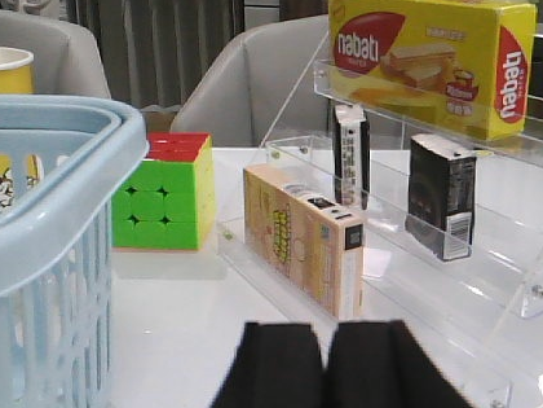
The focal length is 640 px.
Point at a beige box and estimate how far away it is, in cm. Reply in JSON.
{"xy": [303, 238], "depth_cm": 50.2}
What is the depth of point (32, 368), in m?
0.261
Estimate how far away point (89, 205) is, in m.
0.260
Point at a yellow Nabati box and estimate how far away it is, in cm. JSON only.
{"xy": [429, 45], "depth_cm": 46.7}
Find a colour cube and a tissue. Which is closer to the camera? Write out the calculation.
Colour cube: at (163, 193), depth ≈ 57.9 cm
Tissue: at (440, 196), depth ≈ 41.3 cm
Comparison: 41.3 < 57.9
Answer: tissue
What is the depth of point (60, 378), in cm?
29.8
